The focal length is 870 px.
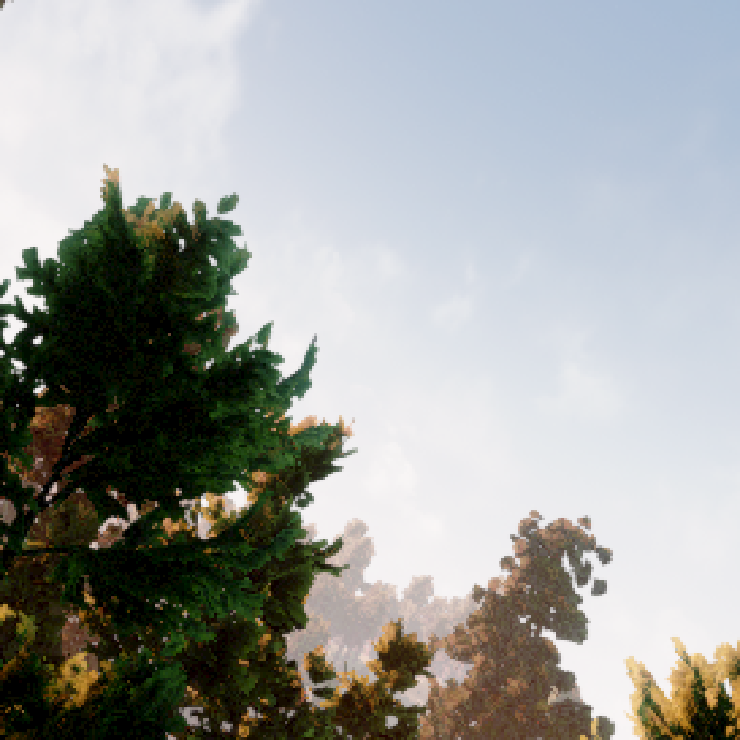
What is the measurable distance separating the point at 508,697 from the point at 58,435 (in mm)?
49838

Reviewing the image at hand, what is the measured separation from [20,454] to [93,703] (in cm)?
137

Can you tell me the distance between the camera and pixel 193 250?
8.26 ft

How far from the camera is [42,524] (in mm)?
36308

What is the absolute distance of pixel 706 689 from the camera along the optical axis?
159 inches

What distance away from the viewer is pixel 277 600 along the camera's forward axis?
16.9 metres

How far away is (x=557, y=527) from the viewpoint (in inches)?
3183

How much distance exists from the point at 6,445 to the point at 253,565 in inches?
42.4

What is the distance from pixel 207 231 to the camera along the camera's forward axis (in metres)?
2.51

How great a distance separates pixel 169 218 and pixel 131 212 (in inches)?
19.9

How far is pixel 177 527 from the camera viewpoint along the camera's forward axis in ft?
63.7

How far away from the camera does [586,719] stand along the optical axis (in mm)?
72456

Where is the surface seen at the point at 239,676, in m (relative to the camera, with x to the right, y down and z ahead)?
(-2.67, 6.17, 16.89)

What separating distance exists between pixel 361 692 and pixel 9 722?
33.3 meters

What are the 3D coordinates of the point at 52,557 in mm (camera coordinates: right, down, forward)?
(-8630, 5078, 22045)

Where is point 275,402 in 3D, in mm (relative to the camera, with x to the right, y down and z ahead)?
(-335, 113, 2890)

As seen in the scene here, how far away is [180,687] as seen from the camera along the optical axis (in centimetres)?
322
